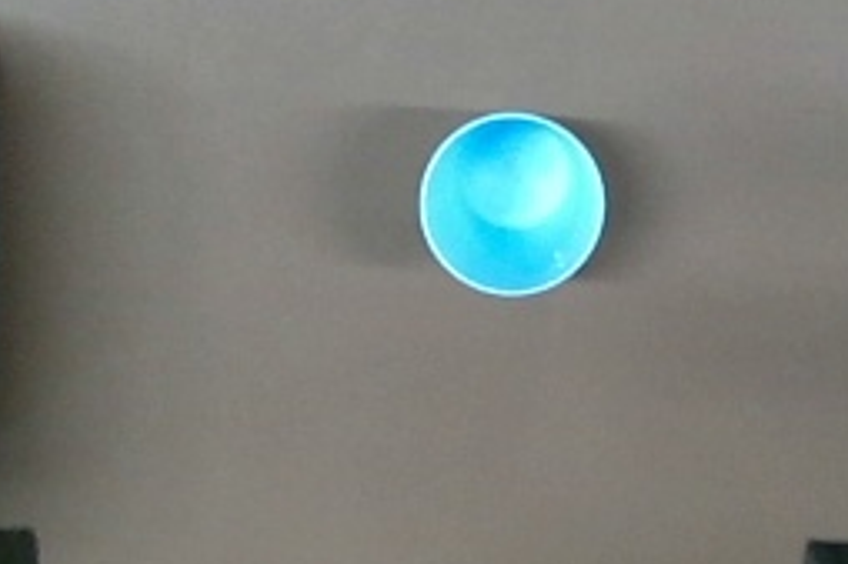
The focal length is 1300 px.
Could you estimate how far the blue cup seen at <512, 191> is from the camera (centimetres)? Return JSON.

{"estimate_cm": 61.3}

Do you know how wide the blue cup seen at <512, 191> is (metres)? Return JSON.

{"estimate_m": 0.082}

